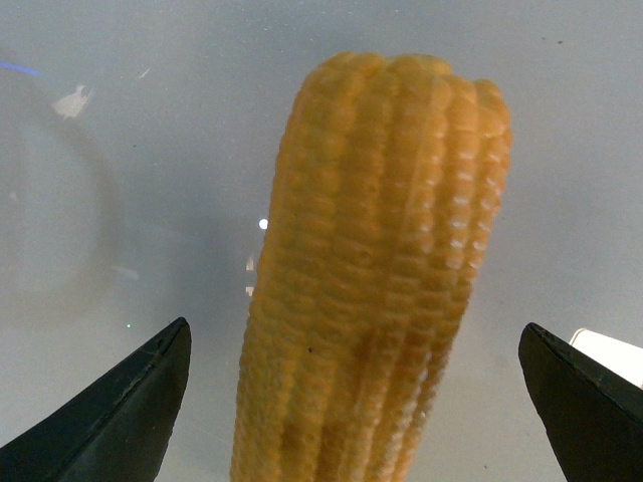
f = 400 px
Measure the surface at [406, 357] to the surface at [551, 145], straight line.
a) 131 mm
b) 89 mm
b)
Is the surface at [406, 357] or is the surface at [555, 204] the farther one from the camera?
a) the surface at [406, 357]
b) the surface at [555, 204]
b)
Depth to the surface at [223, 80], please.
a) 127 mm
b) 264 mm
a)
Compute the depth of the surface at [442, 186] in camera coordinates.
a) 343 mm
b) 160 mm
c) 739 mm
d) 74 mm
d)
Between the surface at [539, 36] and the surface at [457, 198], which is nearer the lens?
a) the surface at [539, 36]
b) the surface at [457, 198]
b)
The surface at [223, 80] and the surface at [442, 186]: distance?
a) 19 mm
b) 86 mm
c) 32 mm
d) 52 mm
b)
